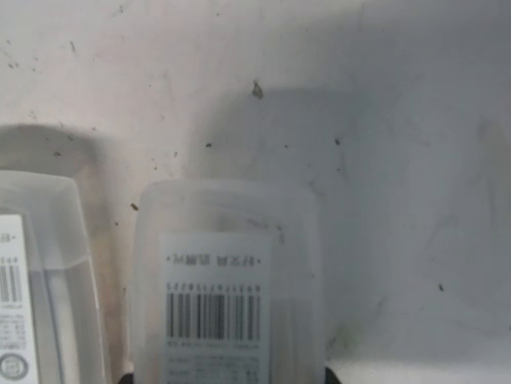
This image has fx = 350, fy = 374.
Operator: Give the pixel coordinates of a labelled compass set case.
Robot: column 222, row 295
